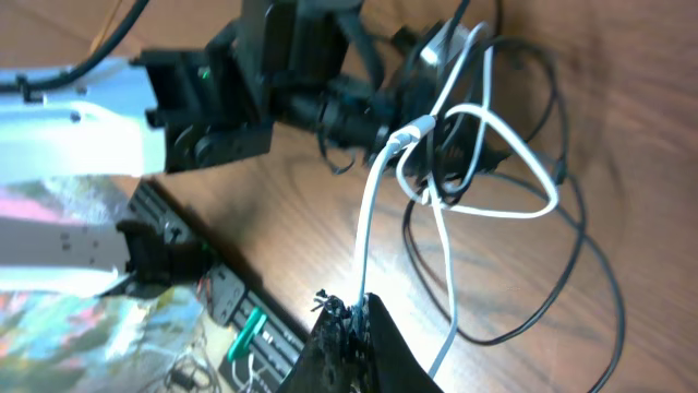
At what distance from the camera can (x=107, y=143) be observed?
0.208 meters

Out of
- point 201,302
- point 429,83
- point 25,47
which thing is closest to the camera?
point 429,83

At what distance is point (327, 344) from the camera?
7.0cm

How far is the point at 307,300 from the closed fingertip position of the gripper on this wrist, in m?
0.388

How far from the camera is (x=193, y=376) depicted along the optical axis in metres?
1.644

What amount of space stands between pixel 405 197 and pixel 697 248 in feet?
0.876

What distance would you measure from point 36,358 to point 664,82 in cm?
163.4

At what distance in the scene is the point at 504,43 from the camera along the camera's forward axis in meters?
0.399

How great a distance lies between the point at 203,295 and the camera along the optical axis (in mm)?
506

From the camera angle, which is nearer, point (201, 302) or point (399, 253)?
point (399, 253)

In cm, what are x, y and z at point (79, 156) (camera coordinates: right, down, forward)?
(-15.8, -2.3, 20.8)

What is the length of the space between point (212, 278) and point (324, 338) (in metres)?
0.480

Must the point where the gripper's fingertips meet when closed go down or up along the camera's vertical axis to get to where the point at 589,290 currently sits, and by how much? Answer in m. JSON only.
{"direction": "down", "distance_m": 0.056}

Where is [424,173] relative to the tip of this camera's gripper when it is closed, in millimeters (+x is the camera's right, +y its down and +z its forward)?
(59, -51, 170)

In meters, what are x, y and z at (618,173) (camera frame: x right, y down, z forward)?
(0.262, -0.021, 0.336)

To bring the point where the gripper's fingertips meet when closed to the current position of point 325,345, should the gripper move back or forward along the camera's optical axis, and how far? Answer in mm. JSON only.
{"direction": "back", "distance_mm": 25}

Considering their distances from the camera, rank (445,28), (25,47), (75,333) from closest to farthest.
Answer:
(445,28), (25,47), (75,333)

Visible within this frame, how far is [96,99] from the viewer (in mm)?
204

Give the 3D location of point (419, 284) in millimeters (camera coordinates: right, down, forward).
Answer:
(84, 102, 404)

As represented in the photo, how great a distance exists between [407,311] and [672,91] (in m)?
0.338

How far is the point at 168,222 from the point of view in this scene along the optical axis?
1.848 ft

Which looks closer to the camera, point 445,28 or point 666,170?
point 445,28

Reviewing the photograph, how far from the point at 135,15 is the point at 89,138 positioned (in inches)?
3.27

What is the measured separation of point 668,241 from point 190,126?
40.7 cm

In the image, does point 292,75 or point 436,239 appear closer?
point 292,75

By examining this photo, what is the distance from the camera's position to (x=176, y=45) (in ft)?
2.154

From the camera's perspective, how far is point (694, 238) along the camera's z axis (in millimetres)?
307
